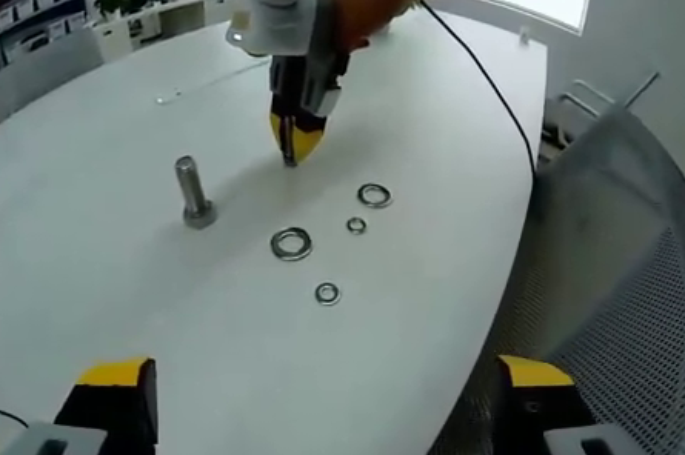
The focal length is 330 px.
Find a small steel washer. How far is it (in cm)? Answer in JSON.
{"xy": [285, 234], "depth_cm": 28.6}
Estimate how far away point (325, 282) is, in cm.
25.0
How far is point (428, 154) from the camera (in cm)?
38.7
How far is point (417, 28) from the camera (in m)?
1.076
